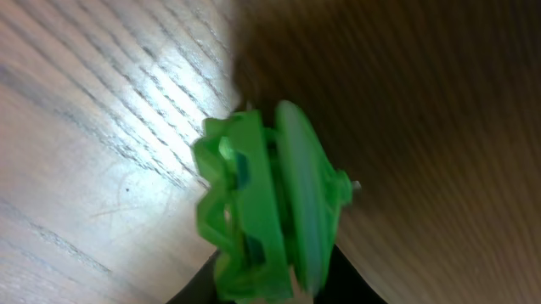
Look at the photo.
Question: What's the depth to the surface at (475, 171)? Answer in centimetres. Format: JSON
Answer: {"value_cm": 10.7}

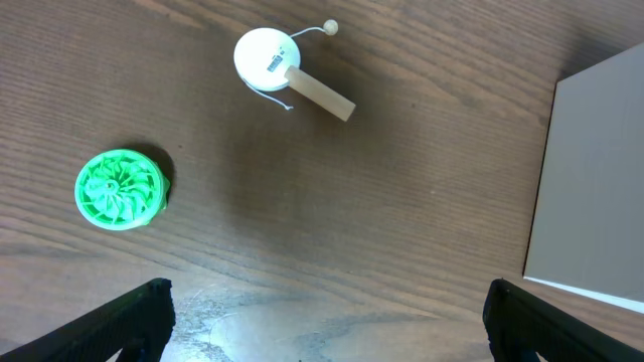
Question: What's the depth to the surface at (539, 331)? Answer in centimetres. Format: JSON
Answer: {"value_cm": 6.8}

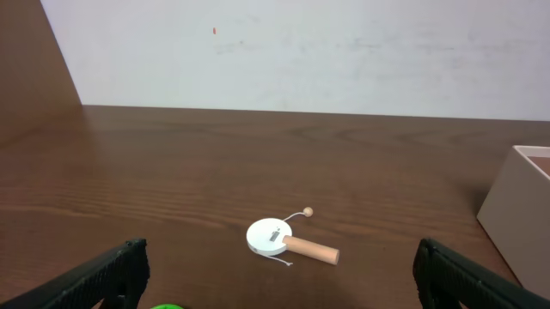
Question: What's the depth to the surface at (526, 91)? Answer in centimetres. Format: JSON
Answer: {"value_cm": 52.7}

